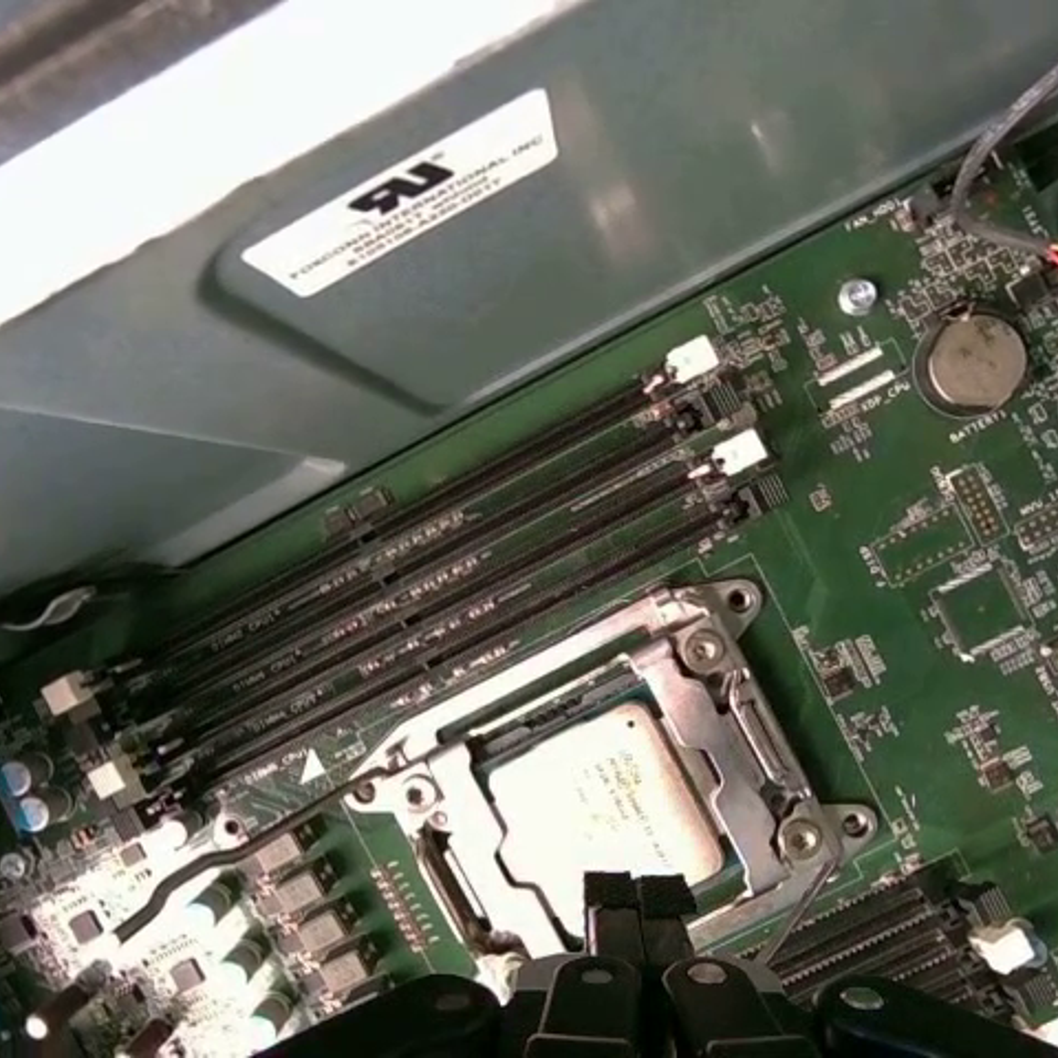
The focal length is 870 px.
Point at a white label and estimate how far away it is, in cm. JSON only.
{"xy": [441, 181], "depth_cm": 8.1}
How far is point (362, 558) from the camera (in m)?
0.193
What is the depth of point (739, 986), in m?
0.106
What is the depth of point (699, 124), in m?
0.100
